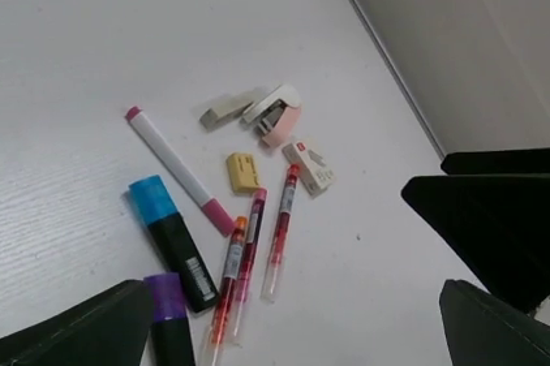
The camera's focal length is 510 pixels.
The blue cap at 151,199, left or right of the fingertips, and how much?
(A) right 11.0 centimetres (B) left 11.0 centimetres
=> B
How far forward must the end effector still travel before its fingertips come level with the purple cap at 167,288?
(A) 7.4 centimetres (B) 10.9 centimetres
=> B
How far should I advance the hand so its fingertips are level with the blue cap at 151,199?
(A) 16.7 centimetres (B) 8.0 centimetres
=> A
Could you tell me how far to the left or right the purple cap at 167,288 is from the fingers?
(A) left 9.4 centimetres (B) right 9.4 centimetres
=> A
